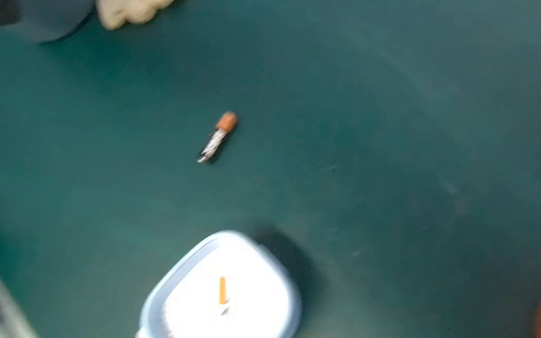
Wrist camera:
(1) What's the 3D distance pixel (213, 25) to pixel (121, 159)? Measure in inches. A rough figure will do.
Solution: 7 inches
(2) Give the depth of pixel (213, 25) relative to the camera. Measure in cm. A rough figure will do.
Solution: 42 centimeters
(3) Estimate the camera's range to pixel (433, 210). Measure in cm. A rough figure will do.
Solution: 25 centimeters
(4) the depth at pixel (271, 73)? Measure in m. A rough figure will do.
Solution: 0.37 meters
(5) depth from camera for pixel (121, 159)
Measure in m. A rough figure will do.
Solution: 0.39 meters
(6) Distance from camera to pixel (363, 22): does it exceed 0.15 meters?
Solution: yes
